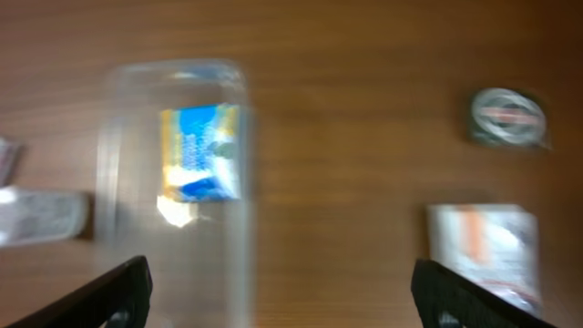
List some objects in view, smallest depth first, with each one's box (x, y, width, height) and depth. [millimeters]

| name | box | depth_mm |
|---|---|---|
| clear plastic container | [0, 187, 88, 60] | 304 |
| blue and yellow packet | [160, 104, 80, 98] | 342 |
| clear plastic container | [95, 60, 158, 268] | 362 |

